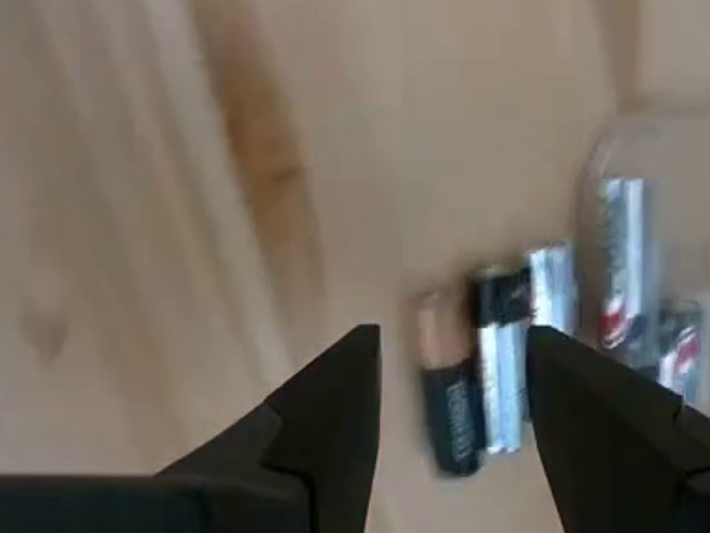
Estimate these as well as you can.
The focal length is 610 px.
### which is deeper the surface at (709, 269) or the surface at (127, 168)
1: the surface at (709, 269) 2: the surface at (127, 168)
1

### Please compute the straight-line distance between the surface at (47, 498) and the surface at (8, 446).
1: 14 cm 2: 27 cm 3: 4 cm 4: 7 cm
1

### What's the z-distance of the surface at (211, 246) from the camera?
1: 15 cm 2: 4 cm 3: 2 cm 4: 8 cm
1

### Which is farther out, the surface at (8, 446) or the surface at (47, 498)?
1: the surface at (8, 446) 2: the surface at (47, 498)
1

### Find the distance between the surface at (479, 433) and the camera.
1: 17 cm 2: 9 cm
1

